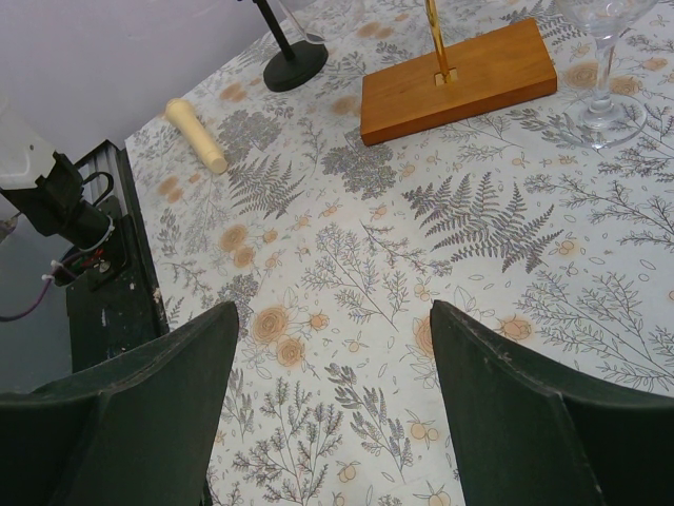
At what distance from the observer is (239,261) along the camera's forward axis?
1.586 ft

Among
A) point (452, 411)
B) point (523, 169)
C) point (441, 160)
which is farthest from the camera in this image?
point (441, 160)

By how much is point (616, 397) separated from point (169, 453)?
0.288 ft

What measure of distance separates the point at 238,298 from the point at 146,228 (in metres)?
0.250

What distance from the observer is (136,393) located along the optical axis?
7.6 cm

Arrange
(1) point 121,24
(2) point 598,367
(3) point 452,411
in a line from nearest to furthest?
(3) point 452,411 → (2) point 598,367 → (1) point 121,24

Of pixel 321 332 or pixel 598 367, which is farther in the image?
pixel 321 332

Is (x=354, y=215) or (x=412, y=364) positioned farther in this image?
(x=354, y=215)

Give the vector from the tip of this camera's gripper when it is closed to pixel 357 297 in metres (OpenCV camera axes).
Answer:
(0.020, 0.018, 0.240)

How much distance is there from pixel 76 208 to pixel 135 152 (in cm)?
23.4

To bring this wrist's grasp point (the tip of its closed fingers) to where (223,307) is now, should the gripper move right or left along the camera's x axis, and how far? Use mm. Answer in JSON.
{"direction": "left", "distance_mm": 36}

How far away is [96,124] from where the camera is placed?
2.671 feet

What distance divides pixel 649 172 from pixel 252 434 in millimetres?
400

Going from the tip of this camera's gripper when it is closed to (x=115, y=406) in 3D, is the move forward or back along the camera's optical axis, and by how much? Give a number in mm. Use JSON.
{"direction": "back", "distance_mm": 81}

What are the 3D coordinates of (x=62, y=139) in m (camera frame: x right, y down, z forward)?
(-0.539, -0.231, 0.803)

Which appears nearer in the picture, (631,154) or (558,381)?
(558,381)

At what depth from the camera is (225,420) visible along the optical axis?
37.6cm

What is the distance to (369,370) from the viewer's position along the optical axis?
0.345 metres

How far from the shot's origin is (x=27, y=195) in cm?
51.2

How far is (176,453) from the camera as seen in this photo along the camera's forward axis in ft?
0.309

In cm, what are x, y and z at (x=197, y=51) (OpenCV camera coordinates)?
(-27.8, -41.0, 81.5)

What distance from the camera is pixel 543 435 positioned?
0.069m

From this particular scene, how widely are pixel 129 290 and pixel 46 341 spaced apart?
0.459 feet

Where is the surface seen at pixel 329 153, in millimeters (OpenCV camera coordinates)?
(-11, -132, 525)

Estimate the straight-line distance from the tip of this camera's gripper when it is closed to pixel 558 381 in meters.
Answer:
0.084

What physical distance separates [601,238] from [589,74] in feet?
0.672

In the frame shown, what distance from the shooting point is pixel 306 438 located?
33.5cm
